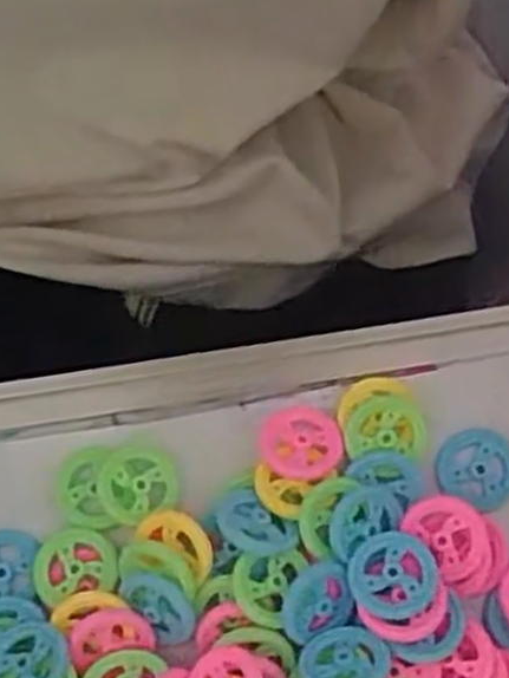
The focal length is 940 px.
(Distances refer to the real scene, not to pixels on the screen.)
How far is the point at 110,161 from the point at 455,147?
175mm

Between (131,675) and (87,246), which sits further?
(87,246)

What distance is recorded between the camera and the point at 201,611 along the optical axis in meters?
0.32

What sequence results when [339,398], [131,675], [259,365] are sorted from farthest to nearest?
[259,365] > [339,398] > [131,675]

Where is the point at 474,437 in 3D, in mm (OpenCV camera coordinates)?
(81, 36, 339)

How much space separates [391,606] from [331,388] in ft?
0.28

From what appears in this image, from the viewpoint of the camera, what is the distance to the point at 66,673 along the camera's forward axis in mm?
307

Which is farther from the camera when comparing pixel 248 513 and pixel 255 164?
pixel 255 164

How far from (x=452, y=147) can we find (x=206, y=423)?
0.21m

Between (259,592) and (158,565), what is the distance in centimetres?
3.6

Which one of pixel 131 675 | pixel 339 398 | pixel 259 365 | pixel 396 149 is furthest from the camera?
pixel 396 149

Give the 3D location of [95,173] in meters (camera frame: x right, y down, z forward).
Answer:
(-0.065, -0.067, 0.398)

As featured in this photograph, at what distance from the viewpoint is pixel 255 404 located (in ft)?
1.14

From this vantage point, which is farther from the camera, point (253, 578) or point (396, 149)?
point (396, 149)

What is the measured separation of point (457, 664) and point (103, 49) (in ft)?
0.79

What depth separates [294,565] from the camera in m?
0.32

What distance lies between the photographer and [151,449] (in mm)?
342

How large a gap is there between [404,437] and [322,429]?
0.097 ft

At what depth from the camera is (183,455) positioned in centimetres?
34.3

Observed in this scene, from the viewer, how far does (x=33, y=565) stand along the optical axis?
0.33 m

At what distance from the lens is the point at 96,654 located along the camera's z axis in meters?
0.32

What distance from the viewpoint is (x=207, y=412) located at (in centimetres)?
34.9

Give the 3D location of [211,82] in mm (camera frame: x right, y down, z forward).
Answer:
(-15, -94, 362)
